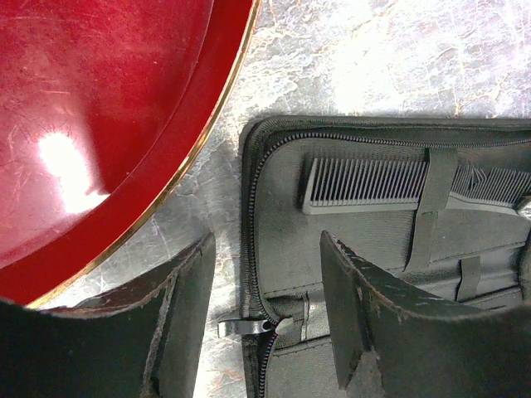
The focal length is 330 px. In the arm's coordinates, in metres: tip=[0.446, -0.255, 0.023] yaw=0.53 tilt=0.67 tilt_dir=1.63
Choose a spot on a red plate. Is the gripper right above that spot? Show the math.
Red plate: at (99, 124)
Going straight down, the gripper lands at: (263, 237)
Gap right in the picture: about -0.063 m
Gap up in the picture: about 0.053 m
Picture right, in the arm's axes = (cos(yaw), sin(yaw)) = (cos(0.53), sin(0.53)) = (0.863, 0.506)
Picture up, in the arm's axes = (-sin(yaw), cos(yaw)) = (-0.506, 0.863)
Move = gap right * picture right + gap up * picture up = -0.063 * (0.863, 0.506) + 0.053 * (-0.506, 0.863) = (-0.081, 0.014) m
New position = tip + move = (0.446, -0.255) + (-0.081, 0.014) = (0.365, -0.241) m
Distance to move = sqrt((-0.081)^2 + 0.014^2) = 0.082 m
Lined up (within 0.02 m)? 0.082 >= 0.02, so no
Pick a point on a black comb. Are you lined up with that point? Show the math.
Black comb: at (365, 181)
Going straight down, the gripper lands at: (263, 237)
Gap right in the picture: about 0.053 m
Gap up in the picture: about 0.023 m
Picture right, in the arm's axes = (cos(yaw), sin(yaw)) = (cos(0.53), sin(0.53)) = (0.863, 0.506)
Picture up, in the arm's axes = (-sin(yaw), cos(yaw)) = (-0.506, 0.863)
Move = gap right * picture right + gap up * picture up = 0.053 * (0.863, 0.506) + 0.023 * (-0.506, 0.863) = (0.034, 0.047) m
New position = tip + move = (0.446, -0.255) + (0.034, 0.047) = (0.480, -0.208) m
Distance to move = sqrt(0.034^2 + 0.047^2) = 0.058 m
Lined up (within 0.02 m)? 0.058 >= 0.02, so no
